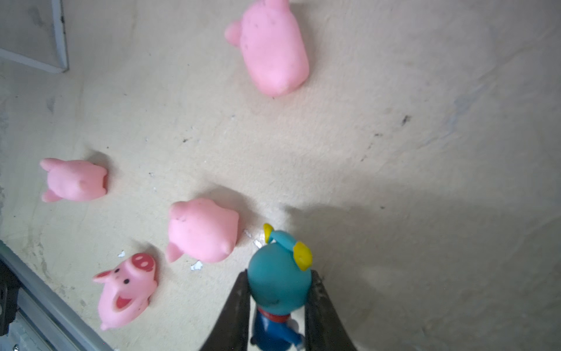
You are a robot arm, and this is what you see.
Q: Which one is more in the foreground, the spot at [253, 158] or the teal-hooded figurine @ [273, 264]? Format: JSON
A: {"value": "teal-hooded figurine @ [273, 264]"}
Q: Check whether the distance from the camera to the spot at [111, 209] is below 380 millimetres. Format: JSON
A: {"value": true}
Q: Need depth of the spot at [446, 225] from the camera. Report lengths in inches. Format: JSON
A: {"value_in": 3.4}
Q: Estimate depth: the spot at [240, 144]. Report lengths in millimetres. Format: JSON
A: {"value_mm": 123}
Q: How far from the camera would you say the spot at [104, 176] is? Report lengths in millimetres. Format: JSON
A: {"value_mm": 171}
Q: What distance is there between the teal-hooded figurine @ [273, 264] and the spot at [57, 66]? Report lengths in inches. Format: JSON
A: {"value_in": 10.3}
